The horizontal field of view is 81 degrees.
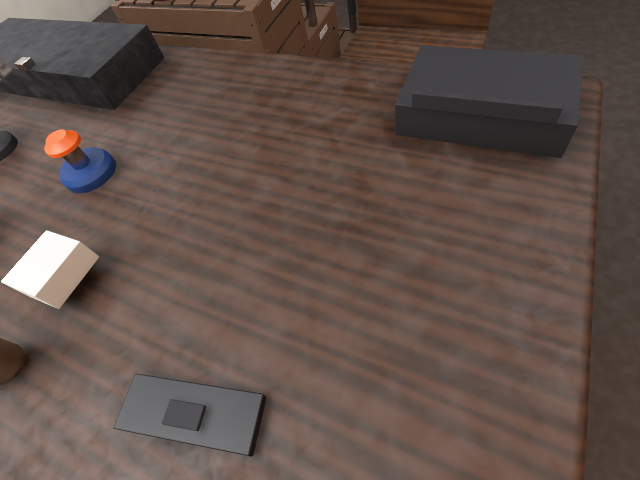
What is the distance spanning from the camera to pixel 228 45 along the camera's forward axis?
1083 millimetres

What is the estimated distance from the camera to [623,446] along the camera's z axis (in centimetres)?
103.7

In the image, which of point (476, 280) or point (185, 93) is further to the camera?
point (185, 93)

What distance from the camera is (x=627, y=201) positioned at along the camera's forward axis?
1.44 m

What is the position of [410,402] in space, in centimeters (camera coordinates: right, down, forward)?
(11.0, 19.8, 45.7)

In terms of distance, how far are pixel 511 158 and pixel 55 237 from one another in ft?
2.50

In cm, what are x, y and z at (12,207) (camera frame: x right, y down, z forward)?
(-64.0, -6.8, 78.2)

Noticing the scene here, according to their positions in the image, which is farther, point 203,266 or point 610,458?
point 610,458

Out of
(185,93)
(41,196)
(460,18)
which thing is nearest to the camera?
(41,196)

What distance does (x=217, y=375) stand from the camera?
0.52 meters

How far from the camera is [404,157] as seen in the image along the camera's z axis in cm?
67.7

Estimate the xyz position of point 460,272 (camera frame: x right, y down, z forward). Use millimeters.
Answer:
(201, 47, 539)

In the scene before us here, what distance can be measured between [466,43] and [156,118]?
1.07 meters

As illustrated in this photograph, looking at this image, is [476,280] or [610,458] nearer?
[476,280]

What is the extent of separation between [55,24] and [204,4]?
1.376 feet

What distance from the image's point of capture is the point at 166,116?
86.8 cm

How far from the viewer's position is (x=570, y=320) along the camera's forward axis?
0.48 metres

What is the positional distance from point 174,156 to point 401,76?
1.675 feet

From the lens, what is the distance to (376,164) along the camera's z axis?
67.9 cm

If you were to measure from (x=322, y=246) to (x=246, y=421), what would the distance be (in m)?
0.27

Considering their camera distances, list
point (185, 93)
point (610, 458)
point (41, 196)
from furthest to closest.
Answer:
point (610, 458) → point (185, 93) → point (41, 196)

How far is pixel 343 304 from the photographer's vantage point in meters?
0.54

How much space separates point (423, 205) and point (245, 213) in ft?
1.00
